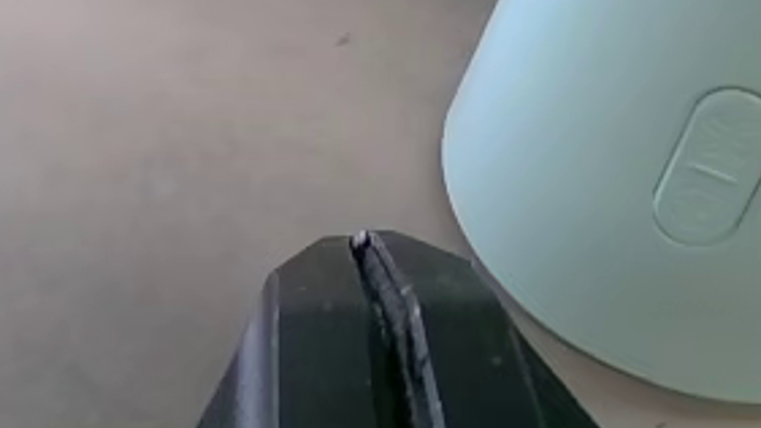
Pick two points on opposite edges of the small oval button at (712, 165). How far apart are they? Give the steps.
Physical size ≈ 1.1 cm
Opposite edges: (675, 147), (755, 187)
Size in pixels = sqrt((755 - 675)^2 + (187 - 147)^2) = 89 px
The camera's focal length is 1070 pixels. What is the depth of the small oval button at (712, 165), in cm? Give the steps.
Distance = focal length * physical size / size in pixels = 1070 * 1.1 / 89 = 13.2 cm
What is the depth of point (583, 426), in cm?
6.9
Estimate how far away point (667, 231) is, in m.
0.141
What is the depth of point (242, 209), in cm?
16.6
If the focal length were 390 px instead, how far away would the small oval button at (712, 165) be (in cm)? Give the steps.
Distance = focal length * physical size / size in pixels = 390 * 1.1 / 89 = 4.8 cm
